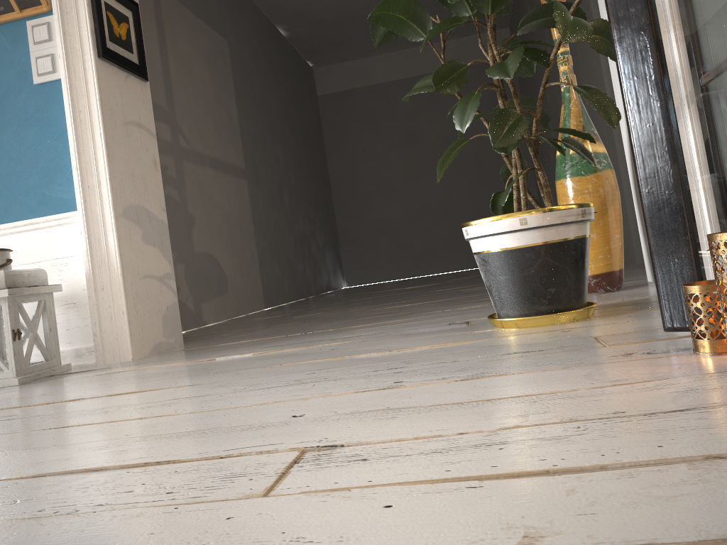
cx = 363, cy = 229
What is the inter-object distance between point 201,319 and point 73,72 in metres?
1.95

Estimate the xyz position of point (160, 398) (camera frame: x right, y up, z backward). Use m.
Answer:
(-0.44, -0.37, -1.37)

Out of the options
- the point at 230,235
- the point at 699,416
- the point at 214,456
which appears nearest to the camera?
the point at 699,416

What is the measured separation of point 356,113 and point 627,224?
5280mm

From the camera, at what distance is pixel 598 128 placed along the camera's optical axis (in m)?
3.96

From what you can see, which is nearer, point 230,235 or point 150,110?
point 150,110

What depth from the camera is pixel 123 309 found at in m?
2.37

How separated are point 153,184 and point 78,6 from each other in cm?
76

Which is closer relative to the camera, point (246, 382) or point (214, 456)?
point (214, 456)

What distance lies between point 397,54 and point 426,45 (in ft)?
1.31

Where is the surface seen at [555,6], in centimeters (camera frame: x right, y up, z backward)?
(43, 50, -141)

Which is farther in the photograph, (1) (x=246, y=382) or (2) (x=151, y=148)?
(2) (x=151, y=148)

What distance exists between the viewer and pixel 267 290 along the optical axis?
528 cm

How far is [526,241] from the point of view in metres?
1.58

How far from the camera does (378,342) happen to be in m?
1.78

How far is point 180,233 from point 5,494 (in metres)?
3.18

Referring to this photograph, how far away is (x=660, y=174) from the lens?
1.16m

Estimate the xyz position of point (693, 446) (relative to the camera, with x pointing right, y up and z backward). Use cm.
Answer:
(31, -20, -59)

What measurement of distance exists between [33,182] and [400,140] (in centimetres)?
617

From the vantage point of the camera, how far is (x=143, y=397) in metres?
1.43

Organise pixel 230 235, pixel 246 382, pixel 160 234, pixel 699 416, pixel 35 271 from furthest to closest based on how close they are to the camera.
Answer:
pixel 230 235, pixel 160 234, pixel 35 271, pixel 246 382, pixel 699 416

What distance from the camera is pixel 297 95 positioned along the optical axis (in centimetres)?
740

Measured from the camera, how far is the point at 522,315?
1.63 m
